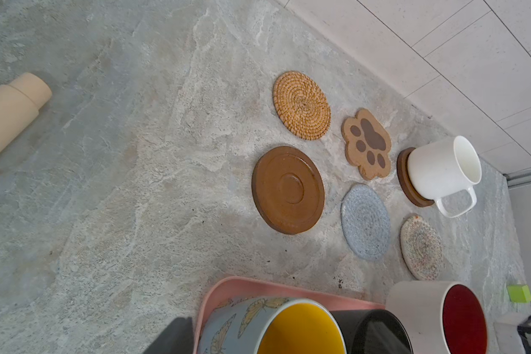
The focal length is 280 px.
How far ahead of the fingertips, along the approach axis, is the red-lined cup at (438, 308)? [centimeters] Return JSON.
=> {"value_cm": 14.8}
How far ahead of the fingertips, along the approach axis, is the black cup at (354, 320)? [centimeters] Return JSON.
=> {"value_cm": 11.2}
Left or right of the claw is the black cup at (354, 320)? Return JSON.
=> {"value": "right"}
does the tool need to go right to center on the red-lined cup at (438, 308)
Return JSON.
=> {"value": true}
